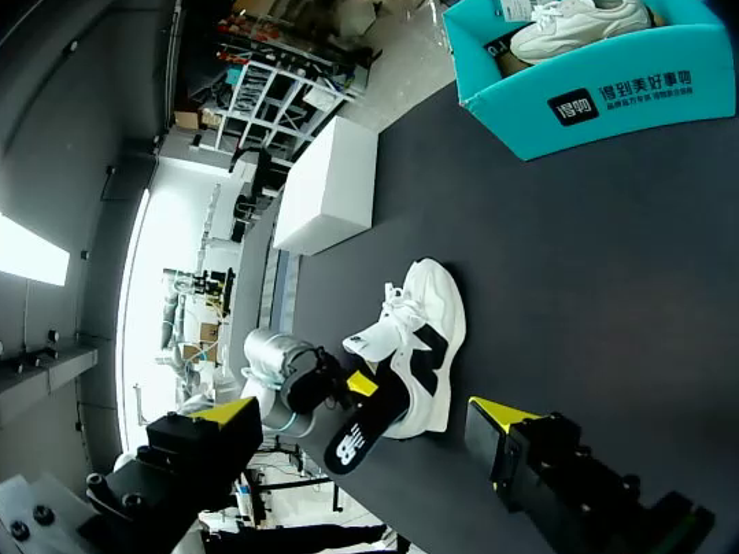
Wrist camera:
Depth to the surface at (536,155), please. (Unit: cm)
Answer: 35.1 cm.
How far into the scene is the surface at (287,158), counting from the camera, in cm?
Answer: 424.4 cm.
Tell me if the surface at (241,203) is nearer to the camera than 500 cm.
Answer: Yes.
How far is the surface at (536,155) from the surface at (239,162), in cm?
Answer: 379.2 cm.
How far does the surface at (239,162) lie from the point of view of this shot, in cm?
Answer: 331.3 cm.
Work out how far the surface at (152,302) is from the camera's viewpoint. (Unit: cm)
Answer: 361.9 cm.
